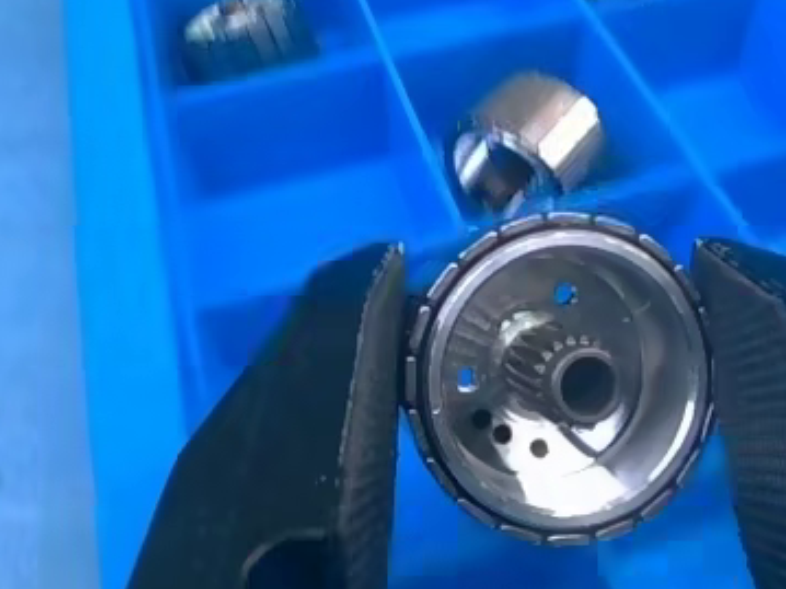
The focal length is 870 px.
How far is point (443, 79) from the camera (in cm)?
21.7
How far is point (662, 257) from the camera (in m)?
0.11
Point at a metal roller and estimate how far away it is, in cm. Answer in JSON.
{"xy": [563, 379], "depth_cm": 10.5}
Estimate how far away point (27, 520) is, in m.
0.17
